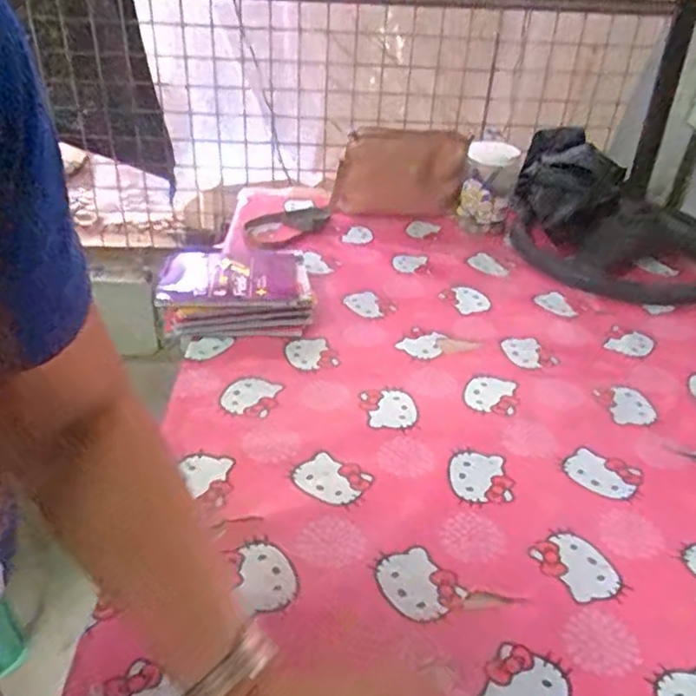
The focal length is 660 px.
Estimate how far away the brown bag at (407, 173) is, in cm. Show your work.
Endpoints: (337, 170), (465, 174)
True size ≈ 25.4 cm
Apparent size = √((465 - 337)² + (174 - 170)²) = 128 px
Distance from the camera = focal length · true size / apparent size = 660 · 25.4 / 128 = 131.0 cm
